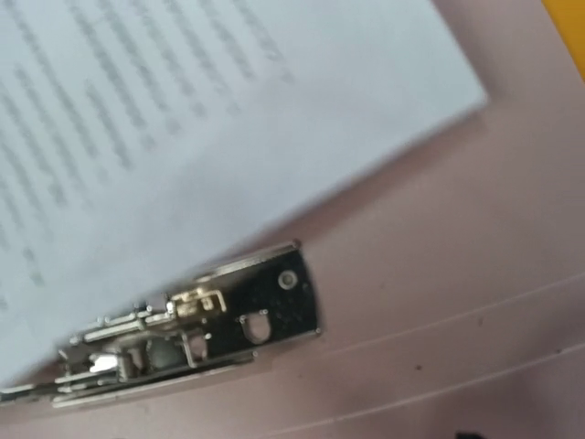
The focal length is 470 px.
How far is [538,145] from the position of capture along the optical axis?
139 millimetres

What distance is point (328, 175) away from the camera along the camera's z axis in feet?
0.46

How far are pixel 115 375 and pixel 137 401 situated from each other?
1.5cm

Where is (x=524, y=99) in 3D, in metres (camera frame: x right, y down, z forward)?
(0.079, -0.040, 0.143)

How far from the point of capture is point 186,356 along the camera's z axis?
145 millimetres

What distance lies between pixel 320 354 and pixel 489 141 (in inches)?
3.44

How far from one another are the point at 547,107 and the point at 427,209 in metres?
0.05

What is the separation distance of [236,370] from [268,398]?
0.01 metres

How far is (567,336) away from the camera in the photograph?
0.12 m

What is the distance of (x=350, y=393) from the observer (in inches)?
5.43

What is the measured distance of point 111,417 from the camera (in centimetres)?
15.4

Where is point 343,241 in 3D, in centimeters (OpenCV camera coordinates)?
(1.7, 0.7, 14.6)

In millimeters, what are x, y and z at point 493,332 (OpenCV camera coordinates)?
(62, 34, 131)

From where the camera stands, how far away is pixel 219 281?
0.490ft

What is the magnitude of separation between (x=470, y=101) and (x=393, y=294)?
65mm

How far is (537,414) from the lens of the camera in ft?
0.40

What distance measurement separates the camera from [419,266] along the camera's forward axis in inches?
5.53

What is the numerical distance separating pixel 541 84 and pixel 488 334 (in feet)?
0.28
